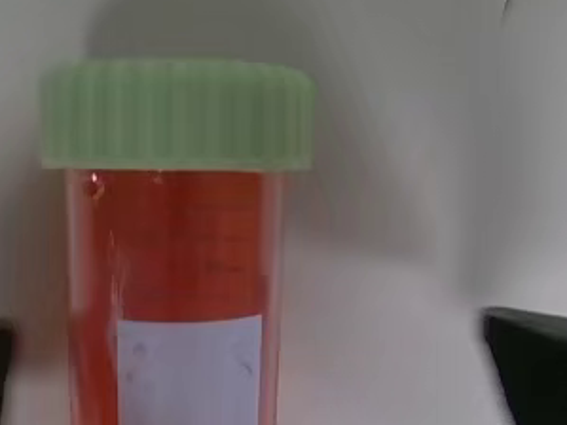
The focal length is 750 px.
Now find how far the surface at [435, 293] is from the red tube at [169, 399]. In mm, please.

distance from the red tube at [169, 399] to the surface at [435, 293] is roughly 49 mm

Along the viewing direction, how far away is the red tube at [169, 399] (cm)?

The depth of the red tube at [169, 399] is 8.7 cm.

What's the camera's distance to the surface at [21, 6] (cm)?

From the viewpoint of this photo, the surface at [21, 6] is 10.1 cm away.

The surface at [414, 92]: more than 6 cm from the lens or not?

yes

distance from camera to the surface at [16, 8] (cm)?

The distance between the lens and the surface at [16, 8] is 10.1 cm.

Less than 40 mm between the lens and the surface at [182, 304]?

no

